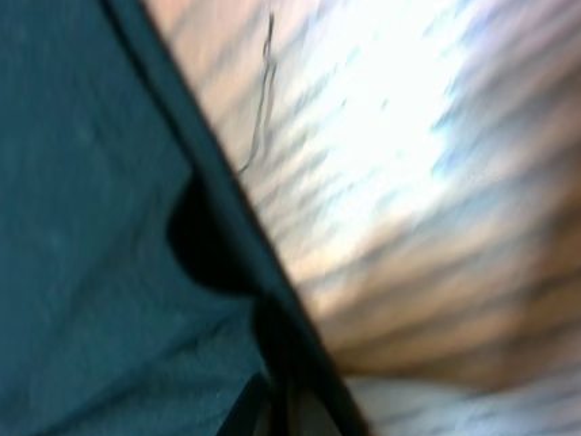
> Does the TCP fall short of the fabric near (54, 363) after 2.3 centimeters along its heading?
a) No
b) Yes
b)
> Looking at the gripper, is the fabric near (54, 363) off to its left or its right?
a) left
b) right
a)
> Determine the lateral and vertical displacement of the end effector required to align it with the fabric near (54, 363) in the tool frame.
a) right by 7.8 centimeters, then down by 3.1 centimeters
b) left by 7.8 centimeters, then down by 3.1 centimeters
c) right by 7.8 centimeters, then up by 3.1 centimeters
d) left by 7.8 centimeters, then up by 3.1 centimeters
b)
